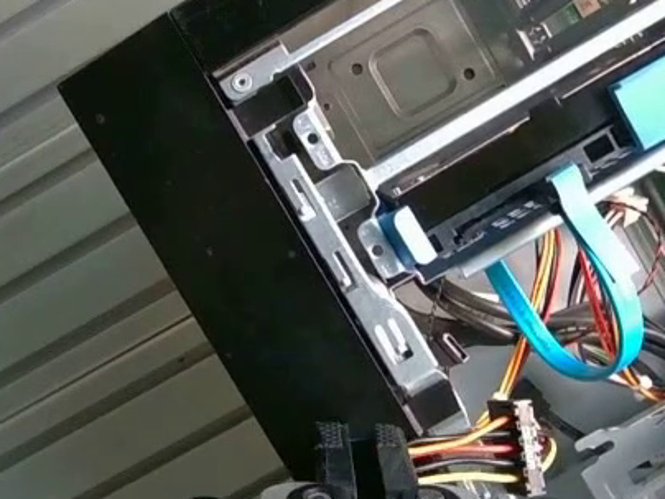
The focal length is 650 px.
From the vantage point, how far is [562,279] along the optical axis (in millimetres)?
315

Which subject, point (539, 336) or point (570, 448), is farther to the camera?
point (570, 448)

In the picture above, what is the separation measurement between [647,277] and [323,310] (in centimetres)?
24.1

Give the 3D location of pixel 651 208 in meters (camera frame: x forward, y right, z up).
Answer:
(0.336, 0.165, 0.021)

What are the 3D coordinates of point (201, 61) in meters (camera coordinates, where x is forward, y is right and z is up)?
(0.162, -0.033, 0.048)

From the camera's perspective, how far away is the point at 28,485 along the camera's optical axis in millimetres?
364

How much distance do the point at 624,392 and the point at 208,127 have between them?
0.28 m

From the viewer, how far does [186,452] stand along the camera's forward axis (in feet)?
1.19

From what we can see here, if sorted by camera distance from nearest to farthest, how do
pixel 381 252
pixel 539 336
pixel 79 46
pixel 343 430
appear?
1. pixel 343 430
2. pixel 381 252
3. pixel 539 336
4. pixel 79 46

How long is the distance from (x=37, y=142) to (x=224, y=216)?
0.22m

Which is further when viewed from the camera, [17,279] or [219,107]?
[17,279]

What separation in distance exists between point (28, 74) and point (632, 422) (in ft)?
1.12

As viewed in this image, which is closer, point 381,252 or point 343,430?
point 343,430

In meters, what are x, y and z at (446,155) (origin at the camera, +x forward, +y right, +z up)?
(0.189, 0.033, 0.028)

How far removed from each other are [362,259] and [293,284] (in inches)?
1.00

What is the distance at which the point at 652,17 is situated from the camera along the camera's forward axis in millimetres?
180

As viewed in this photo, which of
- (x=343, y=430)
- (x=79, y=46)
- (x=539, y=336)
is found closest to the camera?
(x=343, y=430)

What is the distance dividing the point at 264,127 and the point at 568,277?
0.20 meters

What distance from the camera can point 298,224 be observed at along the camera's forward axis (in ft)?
0.56

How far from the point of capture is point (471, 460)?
6.92 inches

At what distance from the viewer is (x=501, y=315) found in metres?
0.27

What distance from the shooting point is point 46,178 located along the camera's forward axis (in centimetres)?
34.4

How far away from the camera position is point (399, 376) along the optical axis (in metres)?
0.18
